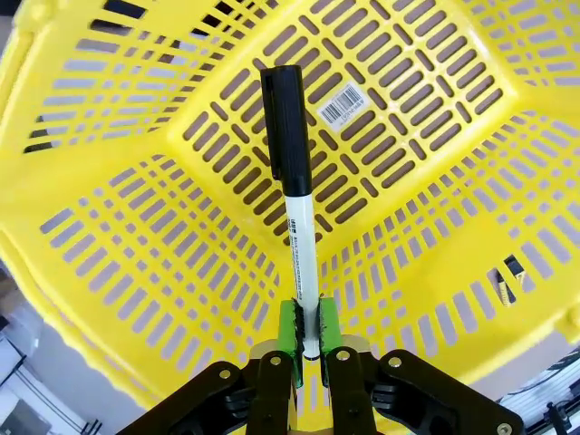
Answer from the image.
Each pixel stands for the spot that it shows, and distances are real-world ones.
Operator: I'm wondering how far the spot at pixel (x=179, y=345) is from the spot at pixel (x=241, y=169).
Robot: distance from the spot at pixel (x=241, y=169) to the spot at pixel (x=179, y=345) is roughly 16.3 cm
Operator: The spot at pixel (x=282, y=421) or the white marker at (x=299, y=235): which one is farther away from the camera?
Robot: Comparing the spot at pixel (x=282, y=421) with the white marker at (x=299, y=235), the object at greater depth is the white marker at (x=299, y=235).
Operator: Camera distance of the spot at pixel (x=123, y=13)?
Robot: Measured from the camera, the spot at pixel (x=123, y=13) is 11.7 cm away.
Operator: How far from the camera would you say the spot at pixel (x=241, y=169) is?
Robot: From the viewpoint of this photo, the spot at pixel (x=241, y=169) is 29.2 cm away.
